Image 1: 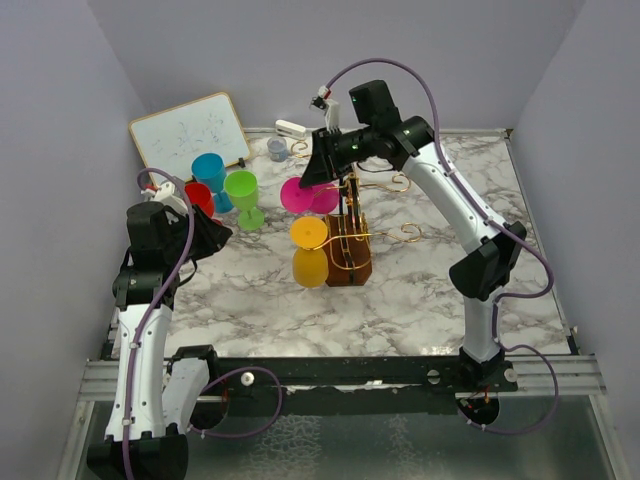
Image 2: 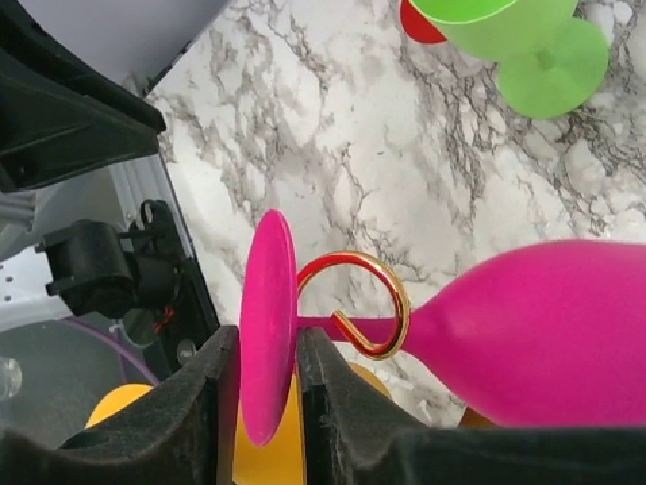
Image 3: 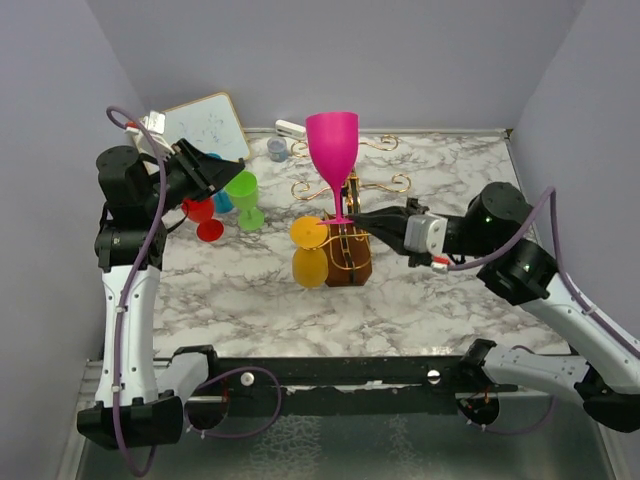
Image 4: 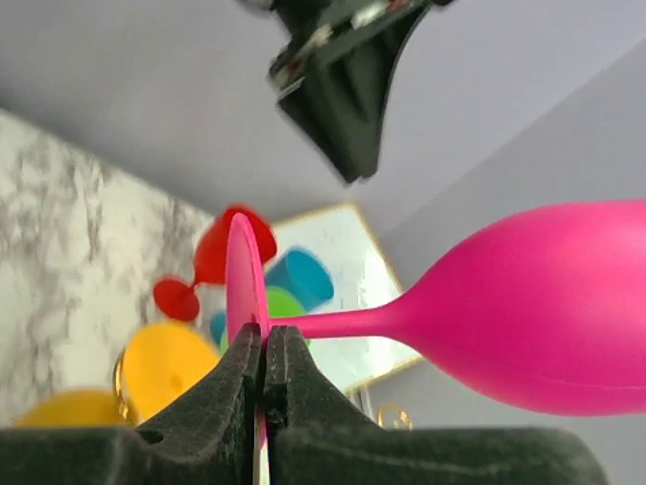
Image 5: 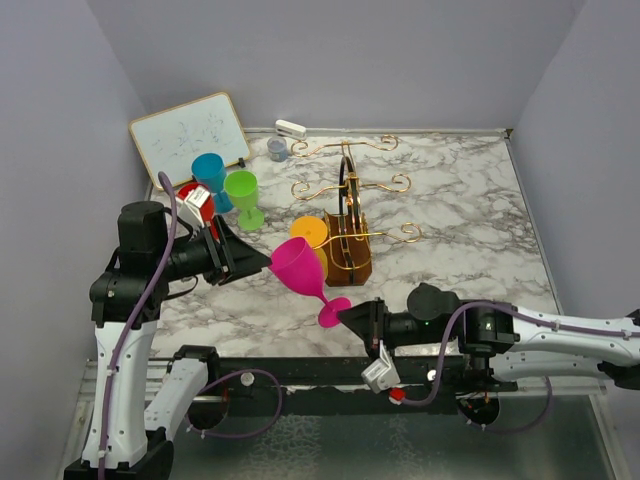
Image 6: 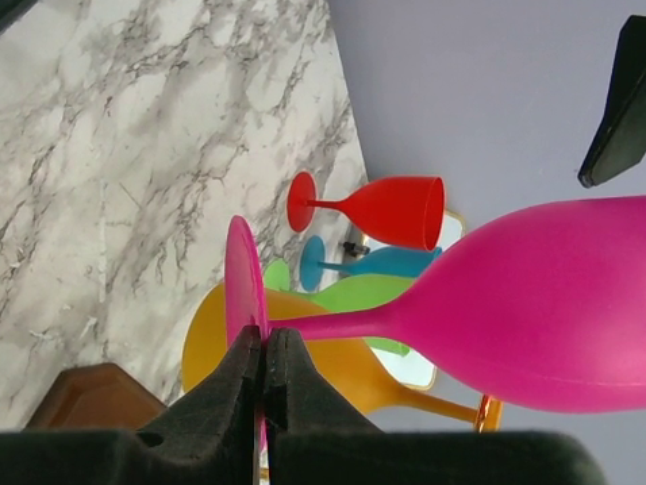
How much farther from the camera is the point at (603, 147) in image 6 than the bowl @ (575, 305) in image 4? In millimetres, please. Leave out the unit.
72

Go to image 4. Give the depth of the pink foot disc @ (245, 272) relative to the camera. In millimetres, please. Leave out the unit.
162

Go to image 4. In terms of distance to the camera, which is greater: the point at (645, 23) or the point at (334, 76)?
point at (645, 23)

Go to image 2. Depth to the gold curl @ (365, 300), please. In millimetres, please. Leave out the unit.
469

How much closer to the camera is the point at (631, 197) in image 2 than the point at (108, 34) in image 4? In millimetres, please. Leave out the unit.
299

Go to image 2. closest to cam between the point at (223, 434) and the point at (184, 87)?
point at (223, 434)

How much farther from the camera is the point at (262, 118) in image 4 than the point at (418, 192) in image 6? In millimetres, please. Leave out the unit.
232

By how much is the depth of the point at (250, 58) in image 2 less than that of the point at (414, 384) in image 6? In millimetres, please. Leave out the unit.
280

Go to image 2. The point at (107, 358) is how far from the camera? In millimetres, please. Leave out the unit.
665

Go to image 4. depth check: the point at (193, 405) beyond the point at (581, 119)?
no

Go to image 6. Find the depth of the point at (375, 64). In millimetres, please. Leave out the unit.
751

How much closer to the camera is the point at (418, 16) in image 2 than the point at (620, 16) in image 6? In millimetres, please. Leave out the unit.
135

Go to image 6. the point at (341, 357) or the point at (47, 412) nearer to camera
point at (341, 357)

